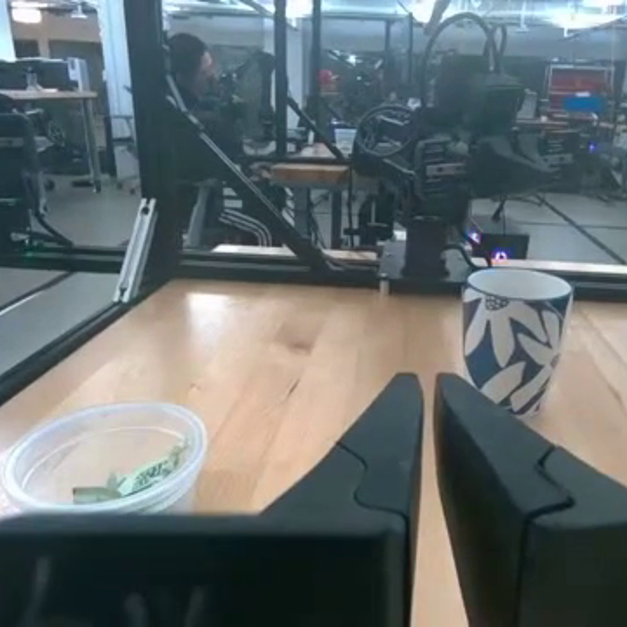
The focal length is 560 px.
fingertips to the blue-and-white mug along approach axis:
297 mm
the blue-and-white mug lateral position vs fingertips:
107 mm to the right
